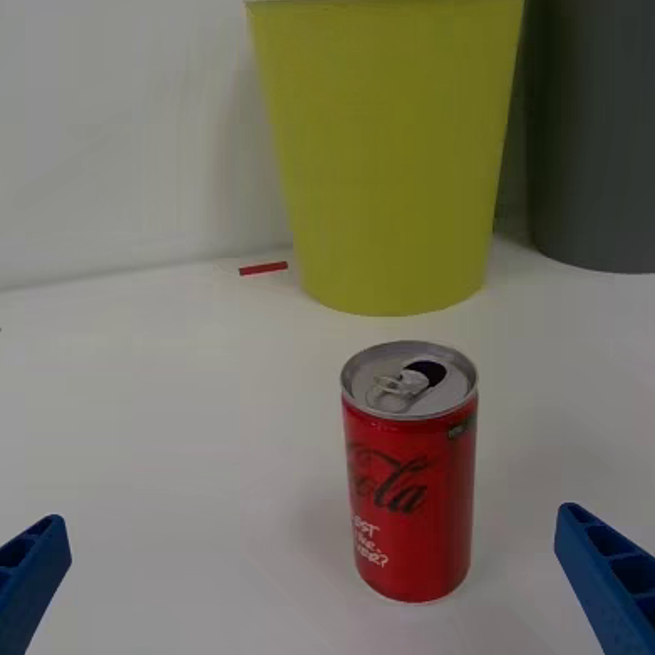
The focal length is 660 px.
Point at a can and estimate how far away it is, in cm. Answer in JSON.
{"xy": [411, 429], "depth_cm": 23.4}
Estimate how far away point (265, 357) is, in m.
0.479
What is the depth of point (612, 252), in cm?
53.5
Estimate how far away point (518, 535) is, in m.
0.309
